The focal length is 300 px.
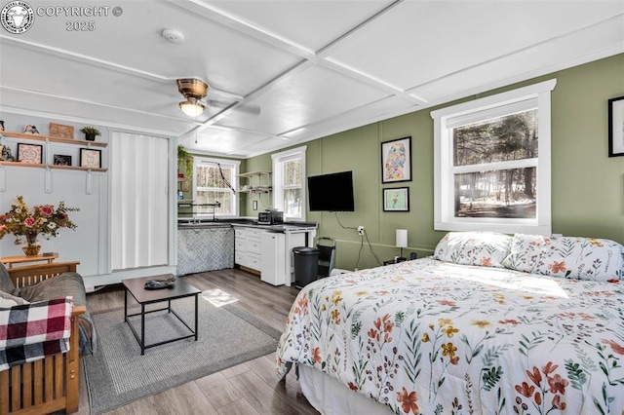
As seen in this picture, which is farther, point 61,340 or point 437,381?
point 61,340

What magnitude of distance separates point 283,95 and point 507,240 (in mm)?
2676

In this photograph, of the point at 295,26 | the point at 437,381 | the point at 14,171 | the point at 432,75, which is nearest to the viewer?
the point at 437,381

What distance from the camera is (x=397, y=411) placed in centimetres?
138

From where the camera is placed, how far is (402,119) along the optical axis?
397 centimetres

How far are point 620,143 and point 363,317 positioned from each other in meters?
2.56

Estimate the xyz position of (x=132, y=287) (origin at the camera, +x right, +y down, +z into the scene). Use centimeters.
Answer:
(-173, 77, 289)

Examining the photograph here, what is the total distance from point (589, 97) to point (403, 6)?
1.93 m

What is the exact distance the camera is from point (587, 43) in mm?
2350

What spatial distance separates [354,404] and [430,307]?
68 cm

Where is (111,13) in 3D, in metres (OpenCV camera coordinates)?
(-1.29, -1.25, 1.94)

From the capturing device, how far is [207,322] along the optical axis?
3.24 m

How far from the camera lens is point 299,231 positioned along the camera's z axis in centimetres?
507

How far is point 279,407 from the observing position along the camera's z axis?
187cm

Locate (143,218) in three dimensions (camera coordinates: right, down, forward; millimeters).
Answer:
(-2695, 180, 4824)

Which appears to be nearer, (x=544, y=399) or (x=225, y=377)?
(x=544, y=399)

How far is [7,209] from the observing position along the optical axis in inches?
149

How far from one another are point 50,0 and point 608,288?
12.8 ft

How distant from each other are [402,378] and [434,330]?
28 centimetres

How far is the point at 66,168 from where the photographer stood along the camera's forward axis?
408 centimetres

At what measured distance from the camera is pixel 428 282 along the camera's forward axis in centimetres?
206

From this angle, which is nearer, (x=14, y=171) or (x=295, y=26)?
(x=295, y=26)

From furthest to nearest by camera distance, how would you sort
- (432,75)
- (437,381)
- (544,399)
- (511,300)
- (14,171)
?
(14,171) > (432,75) > (511,300) > (437,381) > (544,399)
